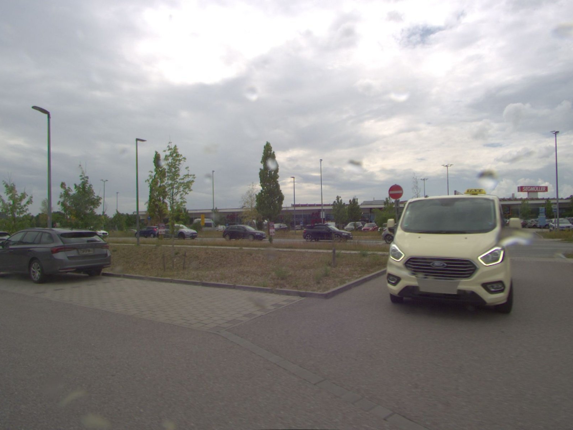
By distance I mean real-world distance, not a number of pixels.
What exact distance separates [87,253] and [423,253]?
905 cm

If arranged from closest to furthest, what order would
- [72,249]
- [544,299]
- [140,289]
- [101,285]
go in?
[544,299]
[140,289]
[101,285]
[72,249]

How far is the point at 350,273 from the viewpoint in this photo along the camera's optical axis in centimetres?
1011

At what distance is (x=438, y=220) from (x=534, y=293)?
241cm

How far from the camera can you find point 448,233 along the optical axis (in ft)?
18.8

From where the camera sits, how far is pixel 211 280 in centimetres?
983

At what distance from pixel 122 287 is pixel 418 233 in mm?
7034

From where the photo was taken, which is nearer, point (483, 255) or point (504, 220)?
point (483, 255)

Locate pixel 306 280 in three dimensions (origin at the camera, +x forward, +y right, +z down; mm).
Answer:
(9121, 513, 1649)

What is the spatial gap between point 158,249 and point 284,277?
49.3 feet

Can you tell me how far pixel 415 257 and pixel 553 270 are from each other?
764 cm

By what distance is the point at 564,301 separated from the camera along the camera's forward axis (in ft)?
21.0

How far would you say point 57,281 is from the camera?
9.88m

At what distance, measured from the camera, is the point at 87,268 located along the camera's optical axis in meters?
10.0

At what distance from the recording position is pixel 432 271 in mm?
5387

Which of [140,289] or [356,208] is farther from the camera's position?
[356,208]

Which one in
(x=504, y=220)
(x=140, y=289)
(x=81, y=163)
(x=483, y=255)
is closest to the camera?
(x=483, y=255)

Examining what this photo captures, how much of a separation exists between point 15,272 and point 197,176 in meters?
8.19

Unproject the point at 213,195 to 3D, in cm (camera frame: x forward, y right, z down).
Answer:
(6070, -1236, -326)

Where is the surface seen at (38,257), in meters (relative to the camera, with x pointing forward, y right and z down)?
(10.21, -7.08, 1.16)

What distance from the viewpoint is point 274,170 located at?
2393 centimetres

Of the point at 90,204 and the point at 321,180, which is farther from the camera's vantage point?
the point at 321,180

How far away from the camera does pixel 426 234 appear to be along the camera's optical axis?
5.93 meters
